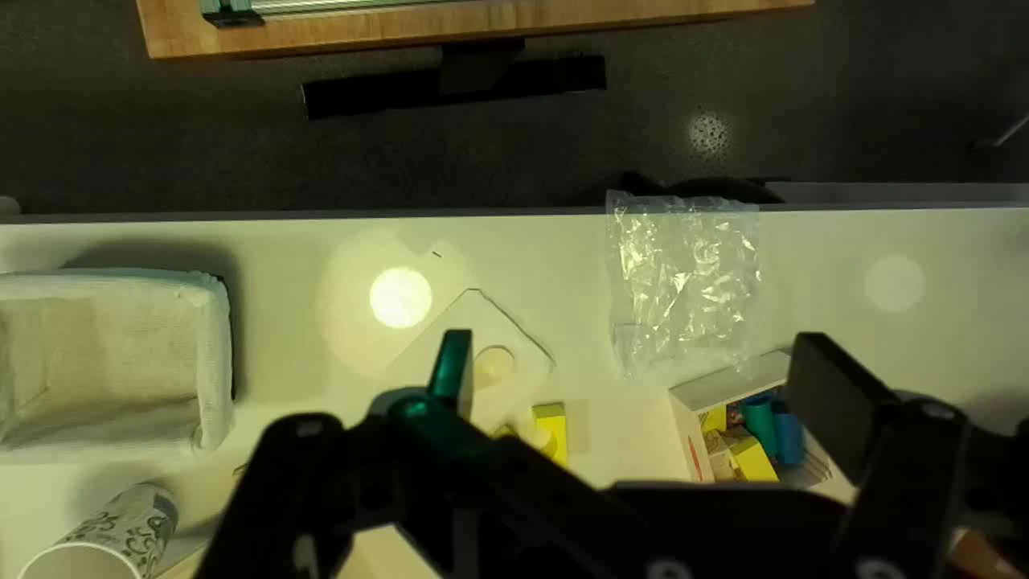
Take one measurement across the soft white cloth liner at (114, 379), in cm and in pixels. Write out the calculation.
True span: about 14.6 cm
Edges: (113, 268), (116, 457)
Span in the image = sqrt((116 - 113)^2 + (457 - 268)^2) = 189 px
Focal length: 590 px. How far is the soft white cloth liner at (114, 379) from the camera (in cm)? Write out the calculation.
Distance from the camera = focal length * true span / span in the image = 590 * 14.6 / 189 = 45.6 cm
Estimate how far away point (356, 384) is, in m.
0.56
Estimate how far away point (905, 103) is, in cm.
148.0
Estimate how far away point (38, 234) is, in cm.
49.8
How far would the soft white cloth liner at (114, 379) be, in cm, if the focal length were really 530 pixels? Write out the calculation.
Distance from the camera = focal length * true span / span in the image = 530 * 14.6 / 189 = 40.9 cm
